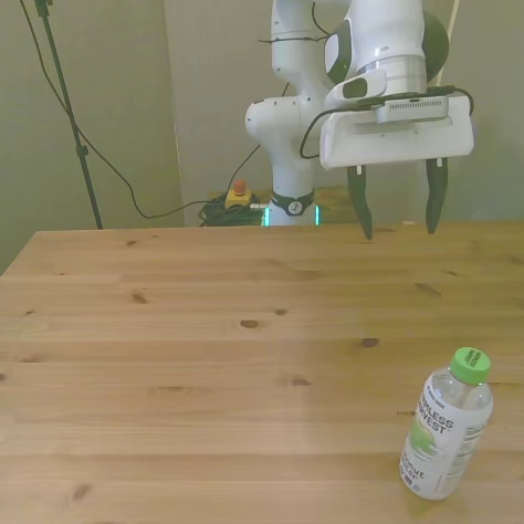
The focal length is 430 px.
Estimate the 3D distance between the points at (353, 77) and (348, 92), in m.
0.11
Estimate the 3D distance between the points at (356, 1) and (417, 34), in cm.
9.1
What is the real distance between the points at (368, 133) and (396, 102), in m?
0.05
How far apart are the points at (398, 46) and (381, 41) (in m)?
0.02
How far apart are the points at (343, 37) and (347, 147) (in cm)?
16.5
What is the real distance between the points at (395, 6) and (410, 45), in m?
0.05
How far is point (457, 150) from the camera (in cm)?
57.0
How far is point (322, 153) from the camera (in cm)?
58.0
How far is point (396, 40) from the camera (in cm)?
53.7
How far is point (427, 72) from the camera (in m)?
0.64
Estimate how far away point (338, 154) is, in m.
0.57
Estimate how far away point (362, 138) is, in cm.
56.9
